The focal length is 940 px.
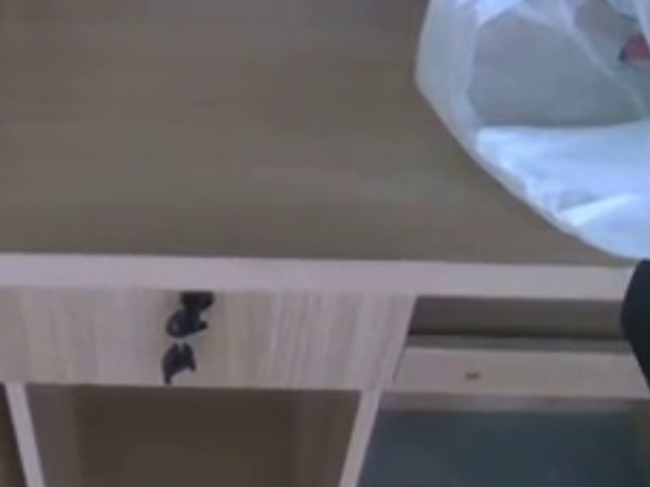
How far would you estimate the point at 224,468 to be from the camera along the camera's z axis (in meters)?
1.102

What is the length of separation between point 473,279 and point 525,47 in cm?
24.8

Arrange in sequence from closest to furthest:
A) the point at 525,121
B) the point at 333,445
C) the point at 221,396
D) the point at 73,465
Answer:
the point at 525,121, the point at 333,445, the point at 73,465, the point at 221,396

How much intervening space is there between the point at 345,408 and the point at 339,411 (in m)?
0.029

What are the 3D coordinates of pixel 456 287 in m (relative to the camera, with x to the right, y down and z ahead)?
(0.080, 0.031, 0.608)

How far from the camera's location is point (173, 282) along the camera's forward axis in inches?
22.76

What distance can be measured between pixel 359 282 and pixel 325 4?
29.6 centimetres

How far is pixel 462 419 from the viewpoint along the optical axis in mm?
1329

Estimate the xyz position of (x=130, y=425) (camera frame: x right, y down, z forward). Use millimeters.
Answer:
(-241, 228, 1122)

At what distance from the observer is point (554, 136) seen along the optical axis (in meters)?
0.588

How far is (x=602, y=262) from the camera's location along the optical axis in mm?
617

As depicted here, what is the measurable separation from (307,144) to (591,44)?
0.266 m

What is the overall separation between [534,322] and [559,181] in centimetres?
14.3

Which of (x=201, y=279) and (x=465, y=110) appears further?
(x=465, y=110)

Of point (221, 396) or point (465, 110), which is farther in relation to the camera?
point (221, 396)

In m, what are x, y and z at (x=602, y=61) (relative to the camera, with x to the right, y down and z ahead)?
(0.208, -0.135, 0.776)

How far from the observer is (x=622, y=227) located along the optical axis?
60.2cm

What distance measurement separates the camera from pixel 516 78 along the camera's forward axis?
0.740 metres

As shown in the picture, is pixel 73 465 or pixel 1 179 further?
pixel 73 465

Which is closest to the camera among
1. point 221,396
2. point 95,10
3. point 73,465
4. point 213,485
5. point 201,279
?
point 201,279

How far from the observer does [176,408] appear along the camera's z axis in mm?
1149

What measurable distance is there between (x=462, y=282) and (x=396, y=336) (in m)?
0.076

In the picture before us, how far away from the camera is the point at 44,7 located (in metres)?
0.749
